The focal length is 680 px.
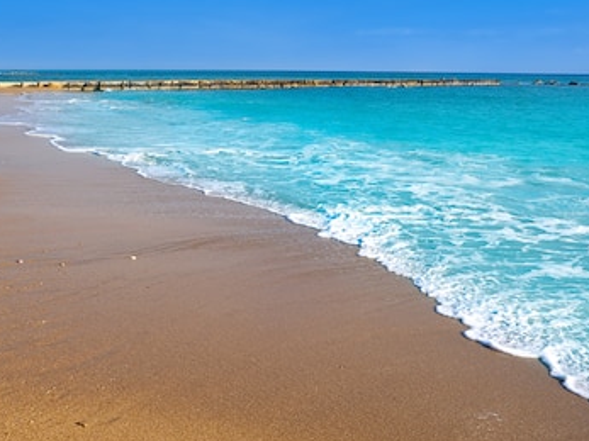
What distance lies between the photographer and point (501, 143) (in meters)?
25.8

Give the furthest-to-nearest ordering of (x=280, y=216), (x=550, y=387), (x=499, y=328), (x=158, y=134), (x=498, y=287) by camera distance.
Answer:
1. (x=158, y=134)
2. (x=280, y=216)
3. (x=498, y=287)
4. (x=499, y=328)
5. (x=550, y=387)

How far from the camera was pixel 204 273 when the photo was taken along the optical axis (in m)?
7.25

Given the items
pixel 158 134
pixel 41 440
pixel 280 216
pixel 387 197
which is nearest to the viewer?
pixel 41 440

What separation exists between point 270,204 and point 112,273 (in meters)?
4.96

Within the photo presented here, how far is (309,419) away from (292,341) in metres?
1.27

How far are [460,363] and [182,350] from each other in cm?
214

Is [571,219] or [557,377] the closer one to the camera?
[557,377]

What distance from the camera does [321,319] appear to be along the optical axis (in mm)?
6126

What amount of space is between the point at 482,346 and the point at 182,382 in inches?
99.9

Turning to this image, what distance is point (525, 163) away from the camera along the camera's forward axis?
19499 mm

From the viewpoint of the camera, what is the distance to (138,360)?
497 cm

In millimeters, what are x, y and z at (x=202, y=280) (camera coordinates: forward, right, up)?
(7011, -950, -624)

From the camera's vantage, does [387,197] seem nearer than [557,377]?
No

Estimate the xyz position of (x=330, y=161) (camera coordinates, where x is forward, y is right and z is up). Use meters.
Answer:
(18.41, 0.91, 1.54)

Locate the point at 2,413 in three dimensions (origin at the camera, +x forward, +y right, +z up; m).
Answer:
(3.98, -1.78, -1.18)

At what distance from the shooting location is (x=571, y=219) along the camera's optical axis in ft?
36.7

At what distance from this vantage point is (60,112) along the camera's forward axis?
117 ft

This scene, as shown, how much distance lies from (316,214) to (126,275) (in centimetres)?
452

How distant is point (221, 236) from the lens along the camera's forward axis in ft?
29.4

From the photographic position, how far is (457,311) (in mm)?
6569

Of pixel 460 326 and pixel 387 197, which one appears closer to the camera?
pixel 460 326

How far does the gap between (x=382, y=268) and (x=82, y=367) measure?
13.3 feet
